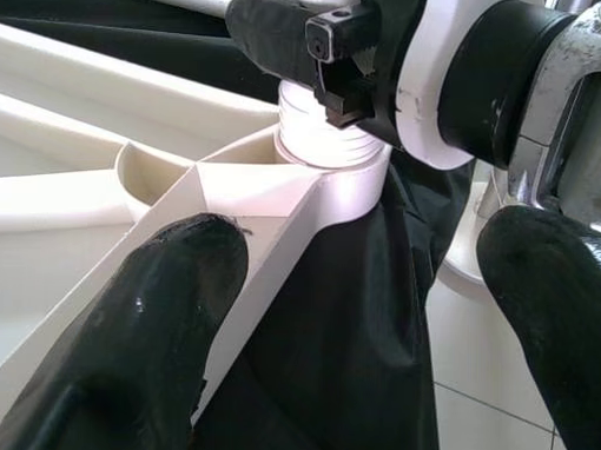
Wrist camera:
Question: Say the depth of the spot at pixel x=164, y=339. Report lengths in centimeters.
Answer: 6.6

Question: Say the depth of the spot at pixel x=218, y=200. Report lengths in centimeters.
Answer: 22.1

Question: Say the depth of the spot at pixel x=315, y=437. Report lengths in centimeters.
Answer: 17.7

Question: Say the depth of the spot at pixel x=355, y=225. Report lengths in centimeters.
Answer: 24.0

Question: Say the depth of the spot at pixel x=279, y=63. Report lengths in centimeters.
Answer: 17.4

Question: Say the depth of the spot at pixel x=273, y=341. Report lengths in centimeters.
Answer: 20.0

